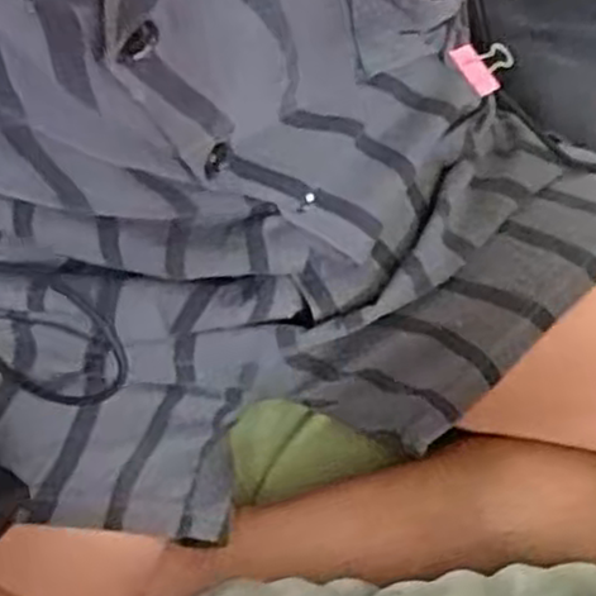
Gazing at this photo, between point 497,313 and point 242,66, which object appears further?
point 497,313

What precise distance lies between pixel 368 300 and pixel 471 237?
3.15 inches

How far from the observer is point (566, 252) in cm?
53.8

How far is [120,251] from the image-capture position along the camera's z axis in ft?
1.696

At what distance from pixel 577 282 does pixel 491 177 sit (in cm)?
8.9

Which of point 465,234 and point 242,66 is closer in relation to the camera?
point 242,66

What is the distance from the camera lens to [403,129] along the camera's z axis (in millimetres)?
533

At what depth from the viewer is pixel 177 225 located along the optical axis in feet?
1.689

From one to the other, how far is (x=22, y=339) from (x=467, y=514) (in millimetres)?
277

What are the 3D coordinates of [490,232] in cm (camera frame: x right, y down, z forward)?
(11.9, -4.0, 55.5)

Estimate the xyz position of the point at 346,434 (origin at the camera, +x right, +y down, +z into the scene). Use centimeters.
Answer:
(3.7, 10.0, 66.6)

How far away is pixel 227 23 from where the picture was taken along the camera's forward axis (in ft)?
1.003

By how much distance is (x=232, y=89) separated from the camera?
346 mm

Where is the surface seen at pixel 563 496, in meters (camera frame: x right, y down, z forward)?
(0.156, 0.117, 0.517)

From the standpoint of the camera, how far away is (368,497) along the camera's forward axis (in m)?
0.584

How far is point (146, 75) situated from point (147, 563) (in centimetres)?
34.1

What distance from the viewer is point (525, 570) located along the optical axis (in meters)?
0.496

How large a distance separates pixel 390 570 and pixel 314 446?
139 mm

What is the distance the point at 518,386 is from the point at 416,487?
9.5 centimetres

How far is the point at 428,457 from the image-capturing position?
0.578m

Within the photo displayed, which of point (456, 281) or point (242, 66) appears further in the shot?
point (456, 281)
